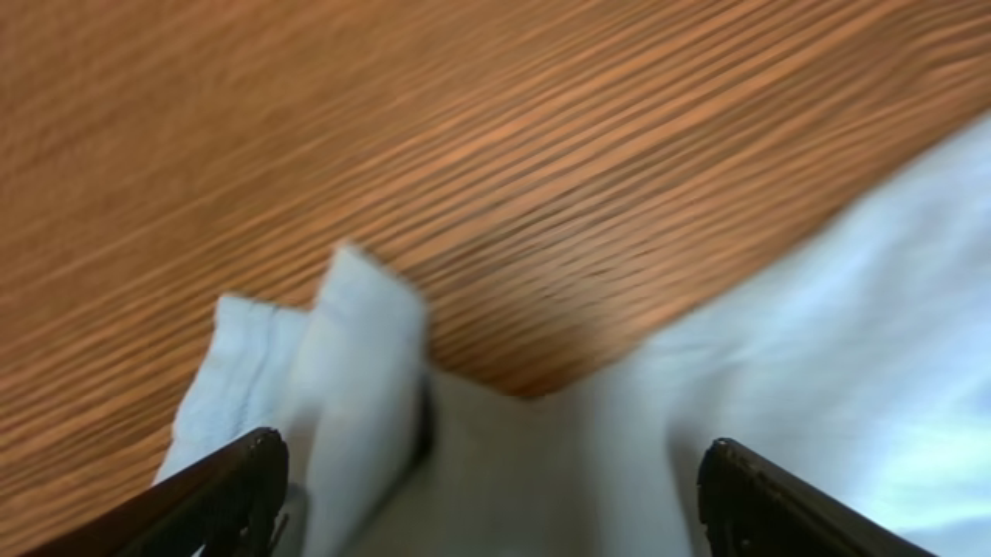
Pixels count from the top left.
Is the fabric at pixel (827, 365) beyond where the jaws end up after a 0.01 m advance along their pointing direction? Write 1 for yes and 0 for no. 1
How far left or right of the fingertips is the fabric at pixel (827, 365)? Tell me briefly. 0.084 m to the right, more or less.
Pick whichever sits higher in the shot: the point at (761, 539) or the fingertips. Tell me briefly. In the shot, the fingertips appear higher than the point at (761, 539).
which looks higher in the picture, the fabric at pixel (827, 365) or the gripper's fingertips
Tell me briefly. The fabric at pixel (827, 365) is higher in the picture.
